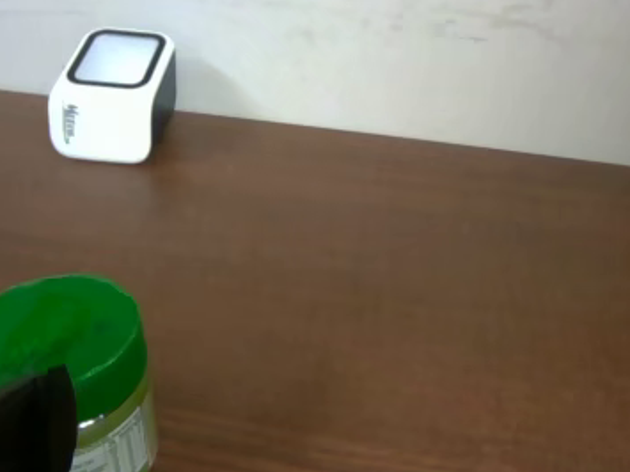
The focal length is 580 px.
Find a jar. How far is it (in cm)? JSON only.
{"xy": [59, 322], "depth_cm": 22.2}
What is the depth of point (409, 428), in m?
0.30
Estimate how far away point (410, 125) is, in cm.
62.4
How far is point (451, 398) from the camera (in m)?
0.32
